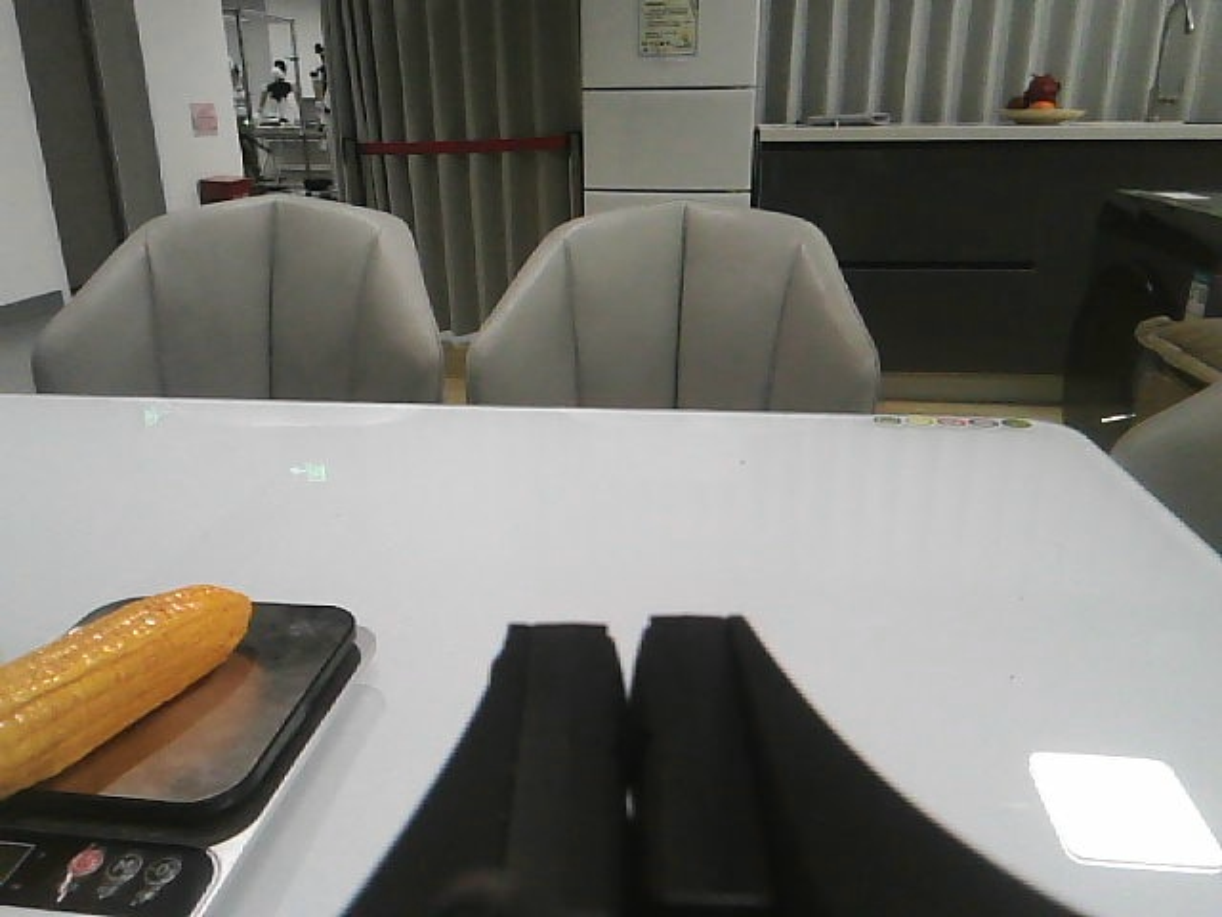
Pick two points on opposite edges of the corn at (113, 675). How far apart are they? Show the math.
Physical span ≈ 4.2 cm
Edges: (88, 625), (135, 719)
Apparent span = sqrt((135 - 88)^2 + (719 - 625)^2) = 105 px
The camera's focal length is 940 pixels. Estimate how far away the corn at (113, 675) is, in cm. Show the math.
Depth = focal length * physical span / apparent span = 940 * 4.2 / 105 = 37.6 cm
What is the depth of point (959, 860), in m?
0.07
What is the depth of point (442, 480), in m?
0.73
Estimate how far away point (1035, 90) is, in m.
3.11
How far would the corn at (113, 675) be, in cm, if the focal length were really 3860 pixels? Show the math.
Depth = focal length * physical span / apparent span = 3860 * 4.2 / 105 = 154.4 cm
